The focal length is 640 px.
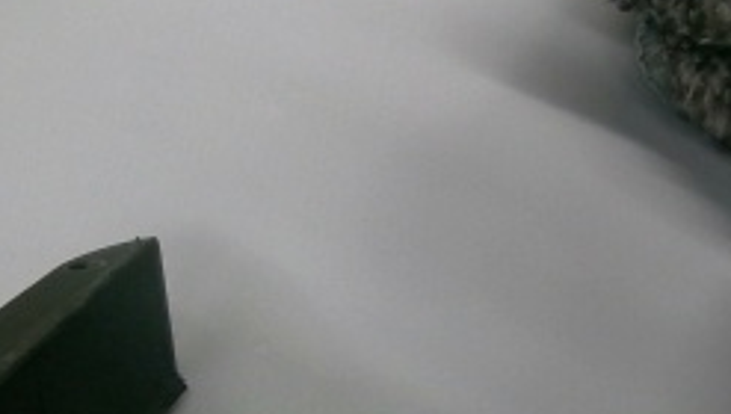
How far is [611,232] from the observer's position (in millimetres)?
102

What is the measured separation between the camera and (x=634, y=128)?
0.111 meters

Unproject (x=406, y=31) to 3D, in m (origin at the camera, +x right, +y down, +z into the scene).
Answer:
(0.008, -0.034, 0.126)

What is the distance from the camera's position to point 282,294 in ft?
0.341

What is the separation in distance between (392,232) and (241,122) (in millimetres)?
36

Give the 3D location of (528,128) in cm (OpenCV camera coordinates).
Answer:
(2.9, -1.4, 11.3)

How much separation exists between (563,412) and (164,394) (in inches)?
2.27

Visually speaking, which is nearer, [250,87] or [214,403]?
[214,403]

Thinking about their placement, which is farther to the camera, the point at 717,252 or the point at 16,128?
the point at 16,128

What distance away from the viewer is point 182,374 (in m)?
0.100

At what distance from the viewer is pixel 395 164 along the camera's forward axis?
112 mm

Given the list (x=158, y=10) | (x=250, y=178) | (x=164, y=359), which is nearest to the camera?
(x=164, y=359)

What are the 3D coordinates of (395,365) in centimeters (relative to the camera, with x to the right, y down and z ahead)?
(0.5, 2.4, 9.7)

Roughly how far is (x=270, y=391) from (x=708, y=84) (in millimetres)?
81

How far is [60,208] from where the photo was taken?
0.380 ft

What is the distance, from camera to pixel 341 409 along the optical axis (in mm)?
95

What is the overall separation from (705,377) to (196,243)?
0.272 feet

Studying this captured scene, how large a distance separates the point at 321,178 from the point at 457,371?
4.0 cm

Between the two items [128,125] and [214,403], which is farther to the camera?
[128,125]

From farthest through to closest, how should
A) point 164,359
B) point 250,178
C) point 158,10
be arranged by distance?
point 158,10, point 250,178, point 164,359

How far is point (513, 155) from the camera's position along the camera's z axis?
4.36 inches

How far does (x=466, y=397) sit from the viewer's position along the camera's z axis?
0.093 m

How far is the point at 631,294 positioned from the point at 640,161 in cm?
2.5
